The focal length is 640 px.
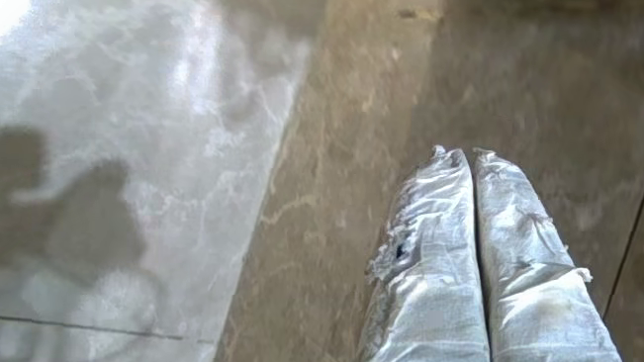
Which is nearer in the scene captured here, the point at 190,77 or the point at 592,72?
the point at 592,72

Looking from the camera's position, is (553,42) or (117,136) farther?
(117,136)

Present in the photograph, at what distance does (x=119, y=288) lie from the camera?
67.0 centimetres

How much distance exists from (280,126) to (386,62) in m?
0.183

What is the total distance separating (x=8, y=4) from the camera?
1.916 feet

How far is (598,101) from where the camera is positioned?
360 mm

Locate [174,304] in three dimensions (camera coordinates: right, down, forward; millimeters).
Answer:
(-153, 131, 700)

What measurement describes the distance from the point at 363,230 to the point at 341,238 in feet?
0.108

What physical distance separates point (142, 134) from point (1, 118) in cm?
11.8

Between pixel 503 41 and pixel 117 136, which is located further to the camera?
pixel 117 136

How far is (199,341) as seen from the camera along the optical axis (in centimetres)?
72.1

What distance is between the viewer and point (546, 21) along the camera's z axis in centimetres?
41.4

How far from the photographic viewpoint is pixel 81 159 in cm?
63.2

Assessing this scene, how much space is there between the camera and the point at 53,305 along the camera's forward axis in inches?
25.37

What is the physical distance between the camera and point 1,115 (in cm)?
59.6

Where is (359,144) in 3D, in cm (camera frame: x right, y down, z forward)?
(3.5, -3.2, 58.2)

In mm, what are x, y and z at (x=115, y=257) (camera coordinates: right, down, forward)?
(-201, 77, 662)

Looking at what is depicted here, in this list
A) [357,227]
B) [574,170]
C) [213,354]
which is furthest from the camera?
[213,354]

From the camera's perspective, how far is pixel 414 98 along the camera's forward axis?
1.720 ft

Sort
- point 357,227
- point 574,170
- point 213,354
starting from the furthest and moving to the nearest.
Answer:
point 213,354 → point 357,227 → point 574,170

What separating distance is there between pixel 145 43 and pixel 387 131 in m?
0.255

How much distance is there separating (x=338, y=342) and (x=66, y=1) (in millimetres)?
382

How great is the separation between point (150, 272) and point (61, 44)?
0.767 ft
